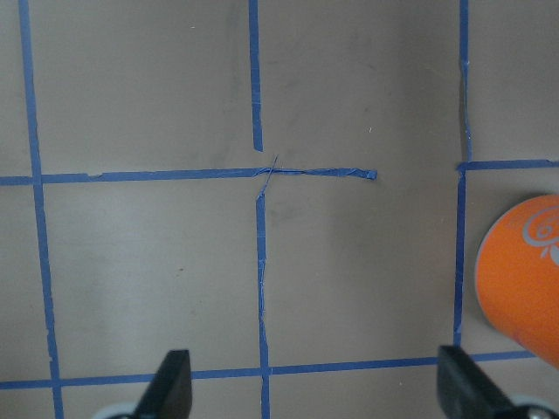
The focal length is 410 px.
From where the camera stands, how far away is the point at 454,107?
0.46m

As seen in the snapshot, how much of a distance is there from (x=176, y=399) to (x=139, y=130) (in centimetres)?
37.0

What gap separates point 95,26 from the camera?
0.43 metres

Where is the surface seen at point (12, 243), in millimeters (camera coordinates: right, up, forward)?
(-298, -36, 449)

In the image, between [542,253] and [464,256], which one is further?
[464,256]

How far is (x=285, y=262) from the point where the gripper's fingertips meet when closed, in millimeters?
311

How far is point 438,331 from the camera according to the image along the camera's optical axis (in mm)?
494

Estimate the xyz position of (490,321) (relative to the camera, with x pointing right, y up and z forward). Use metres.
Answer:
(0.245, -0.130, 0.474)

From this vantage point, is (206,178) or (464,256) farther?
(464,256)

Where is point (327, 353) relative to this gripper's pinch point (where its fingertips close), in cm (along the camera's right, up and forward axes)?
(4.5, -11.3, 32.7)

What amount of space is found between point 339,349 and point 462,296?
0.16m

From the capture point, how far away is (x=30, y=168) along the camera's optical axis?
441 millimetres

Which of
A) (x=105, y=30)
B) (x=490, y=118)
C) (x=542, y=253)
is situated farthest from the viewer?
(x=490, y=118)

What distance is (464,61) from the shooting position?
1.503 feet

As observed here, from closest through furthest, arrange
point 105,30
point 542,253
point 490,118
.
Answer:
1. point 542,253
2. point 105,30
3. point 490,118

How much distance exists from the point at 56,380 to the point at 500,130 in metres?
0.59

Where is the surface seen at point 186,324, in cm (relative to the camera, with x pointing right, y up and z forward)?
(-11.0, -13.2, 47.2)

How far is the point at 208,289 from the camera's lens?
1.540 feet

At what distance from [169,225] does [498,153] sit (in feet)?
1.27

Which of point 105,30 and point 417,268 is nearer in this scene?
point 105,30

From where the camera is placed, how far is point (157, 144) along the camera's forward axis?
44.7 cm

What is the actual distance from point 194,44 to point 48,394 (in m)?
0.43

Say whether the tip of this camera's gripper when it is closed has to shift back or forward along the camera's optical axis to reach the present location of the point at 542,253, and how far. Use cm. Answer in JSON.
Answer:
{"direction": "forward", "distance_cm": 21.9}

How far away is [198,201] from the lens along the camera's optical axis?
0.46m

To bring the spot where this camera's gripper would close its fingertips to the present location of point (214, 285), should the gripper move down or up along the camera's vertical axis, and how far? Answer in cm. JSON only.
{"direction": "down", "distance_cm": 2.9}

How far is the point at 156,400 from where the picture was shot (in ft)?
0.37

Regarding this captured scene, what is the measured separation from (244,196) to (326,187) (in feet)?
0.31
